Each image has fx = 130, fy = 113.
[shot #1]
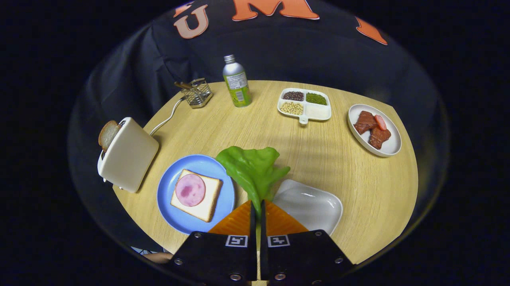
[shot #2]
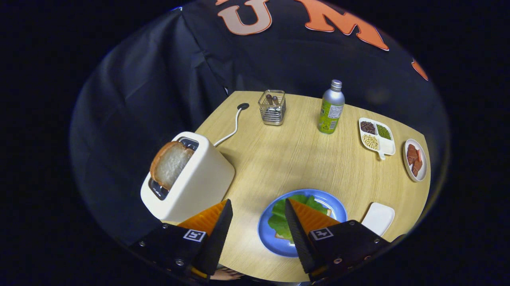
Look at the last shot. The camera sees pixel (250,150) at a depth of 16.4 inches.
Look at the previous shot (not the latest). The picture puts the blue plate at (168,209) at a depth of 8.7 inches.
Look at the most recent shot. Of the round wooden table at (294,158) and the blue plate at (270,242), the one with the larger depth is the round wooden table.
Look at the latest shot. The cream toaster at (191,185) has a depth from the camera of 8.2 inches.
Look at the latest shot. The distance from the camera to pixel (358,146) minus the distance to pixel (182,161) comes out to 4.6 inches.
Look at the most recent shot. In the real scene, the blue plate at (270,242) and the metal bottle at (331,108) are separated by 16.1 inches, point to point.
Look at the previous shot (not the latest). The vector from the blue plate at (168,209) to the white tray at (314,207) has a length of 12.5 inches.
